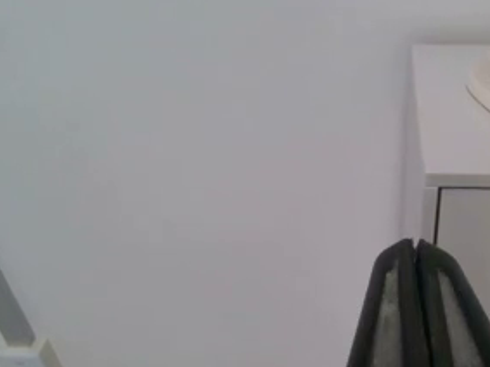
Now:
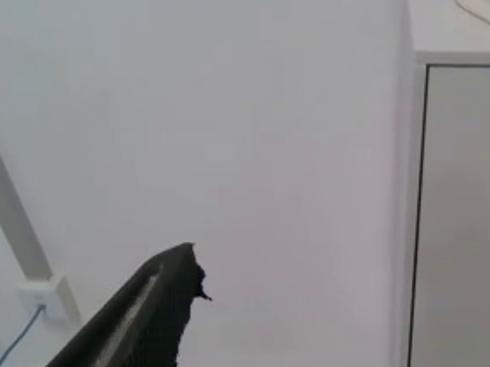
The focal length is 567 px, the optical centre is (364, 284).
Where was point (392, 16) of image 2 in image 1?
[397, 86]
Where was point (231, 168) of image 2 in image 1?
[223, 237]
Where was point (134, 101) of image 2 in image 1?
[118, 170]
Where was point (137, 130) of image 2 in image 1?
[122, 199]
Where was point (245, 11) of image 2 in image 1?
[237, 79]
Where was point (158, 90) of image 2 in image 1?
[144, 159]
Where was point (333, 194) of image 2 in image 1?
[332, 264]
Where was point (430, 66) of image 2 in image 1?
[442, 189]
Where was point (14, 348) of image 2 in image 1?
out of view
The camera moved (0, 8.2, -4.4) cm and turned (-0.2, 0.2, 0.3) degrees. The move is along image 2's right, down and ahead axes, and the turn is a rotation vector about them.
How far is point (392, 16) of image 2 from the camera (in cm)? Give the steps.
Same point in image 1: (397, 86)
Lens distortion: small
Corrected for the turn = (397, 86) rotated by (0.2, -0.2, -0.3) degrees = (394, 84)
Disparity in y = 84 − 16 = 68 px
Pixels from centre = 84 − 284 = -200 px
Depth = (focal length × move down − pixels from centre × move ahead) / disparity = (567 × 8.2 − (-200) × (-4.4)) / 68 = (4649.4 − 880) / 68 = 3769.4 / 68 = 55.4 cm
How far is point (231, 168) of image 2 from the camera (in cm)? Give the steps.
Same point in image 1: (223, 237)
Lens distortion: small
Corrected for the turn = (223, 237) rotated by (0.2, -0.2, -0.3) degrees = (221, 236)
Disparity in y = 236 − 168 = 68 px
Pixels from centre = 236 − 284 = -48 px
Depth = (focal length × move down − pixels from centre × move ahead) / disparity = (567 × 8.2 − (-48) × (-4.4)) / 68 = (4649.4 − 211.2) / 68 = 4438.2 / 68 = 65.3 cm
